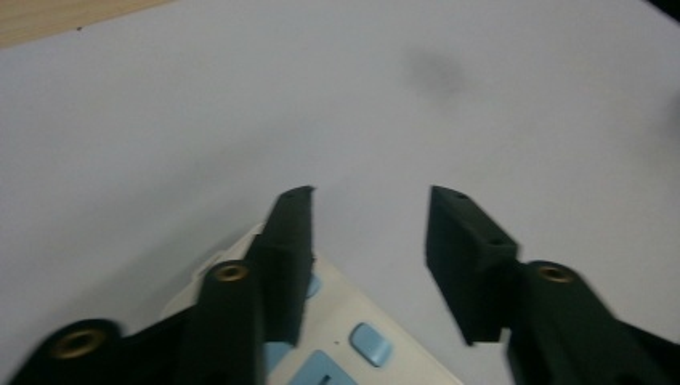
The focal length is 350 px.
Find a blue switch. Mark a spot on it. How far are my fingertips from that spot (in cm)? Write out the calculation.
Where the fingertips would meet: pixel (369, 215), depth ~ 11.4 cm
Blue switch: pixel (369, 342), depth ~ 15.5 cm
Ahead = object depth - fingertip depth = 15.5 - 11.4 = 4.1 cm
Right of the fingertips ~ 0.4 cm
Down from the fingertips ~ 5.9 cm
Straight-line distance = sqrt(ahead**2 + right**2 + down**2) = sqrt(4.1**2 + 0.4**2 + 5.9**2) = 7.2 cm
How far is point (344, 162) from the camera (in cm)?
22.8
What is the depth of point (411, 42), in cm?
30.3
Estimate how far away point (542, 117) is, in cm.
30.0
